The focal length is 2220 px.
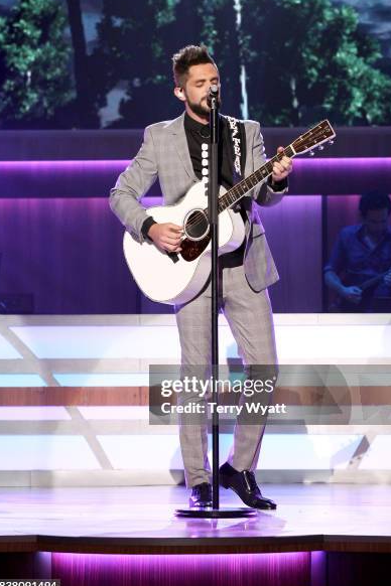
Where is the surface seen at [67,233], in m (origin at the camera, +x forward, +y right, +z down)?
(16.06, -0.93, -0.43)

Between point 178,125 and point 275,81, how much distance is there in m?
8.47

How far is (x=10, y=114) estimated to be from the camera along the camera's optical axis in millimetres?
16266

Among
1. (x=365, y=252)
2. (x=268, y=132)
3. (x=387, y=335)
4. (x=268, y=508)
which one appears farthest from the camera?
(x=268, y=132)

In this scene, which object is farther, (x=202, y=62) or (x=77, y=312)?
(x=77, y=312)

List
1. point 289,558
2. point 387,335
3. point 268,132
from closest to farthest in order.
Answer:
1. point 289,558
2. point 387,335
3. point 268,132

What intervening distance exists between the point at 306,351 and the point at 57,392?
1.14 meters

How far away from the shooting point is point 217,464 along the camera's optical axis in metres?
6.93

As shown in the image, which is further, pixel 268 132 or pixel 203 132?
pixel 268 132

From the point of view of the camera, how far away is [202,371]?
7.58 m

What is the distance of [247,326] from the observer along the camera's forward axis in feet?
25.0

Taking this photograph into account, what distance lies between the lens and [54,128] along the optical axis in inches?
639

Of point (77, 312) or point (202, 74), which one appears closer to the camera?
point (202, 74)

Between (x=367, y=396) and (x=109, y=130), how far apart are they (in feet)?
21.1

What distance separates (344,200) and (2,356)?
6334 mm

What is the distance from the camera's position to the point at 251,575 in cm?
630

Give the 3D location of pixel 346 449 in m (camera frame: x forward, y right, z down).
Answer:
(9.88, 0.67, 0.70)

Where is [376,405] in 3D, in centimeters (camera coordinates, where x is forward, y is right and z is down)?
(998, 81, 50)

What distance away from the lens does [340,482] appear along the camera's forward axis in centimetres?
981

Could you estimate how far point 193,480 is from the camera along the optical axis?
7.54m

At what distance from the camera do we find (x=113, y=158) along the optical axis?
51.5ft

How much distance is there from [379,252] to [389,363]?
3.55 m

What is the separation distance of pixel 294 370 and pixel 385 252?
143 inches
